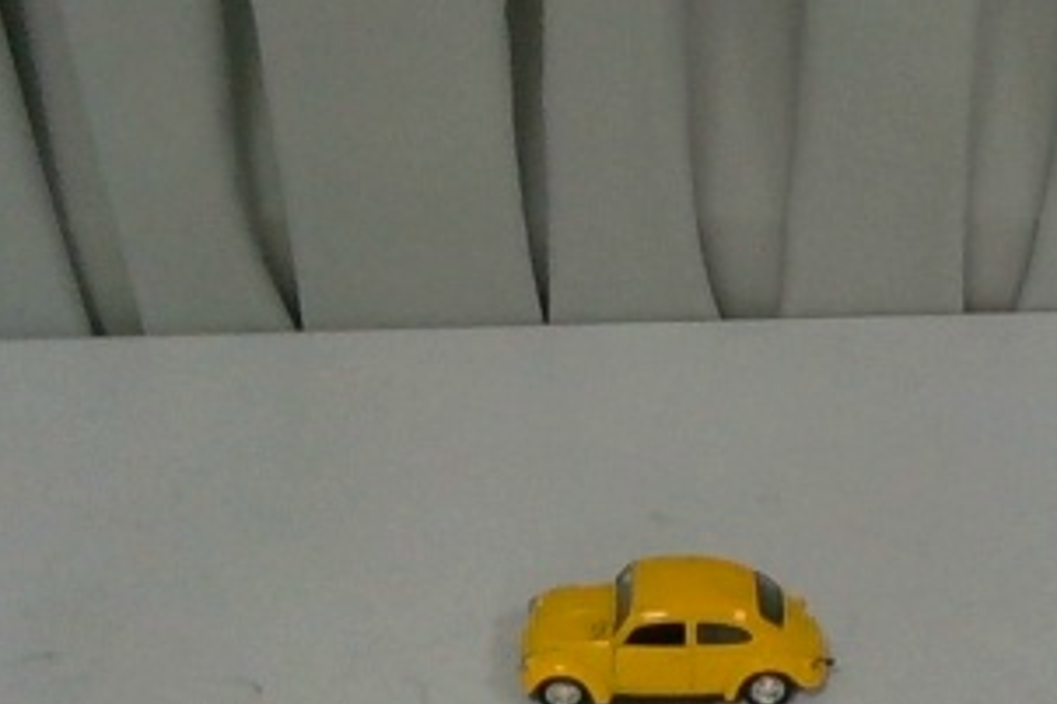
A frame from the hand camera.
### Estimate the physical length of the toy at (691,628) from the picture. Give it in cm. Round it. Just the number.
10

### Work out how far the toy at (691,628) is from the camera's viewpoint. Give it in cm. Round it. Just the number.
46

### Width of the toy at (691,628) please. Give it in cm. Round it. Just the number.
5

